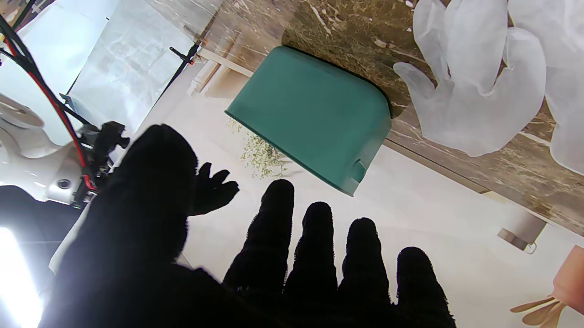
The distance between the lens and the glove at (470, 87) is 195 mm.
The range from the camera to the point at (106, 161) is 326 mm.
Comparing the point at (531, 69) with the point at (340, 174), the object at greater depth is the point at (340, 174).
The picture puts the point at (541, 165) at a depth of 274 mm.
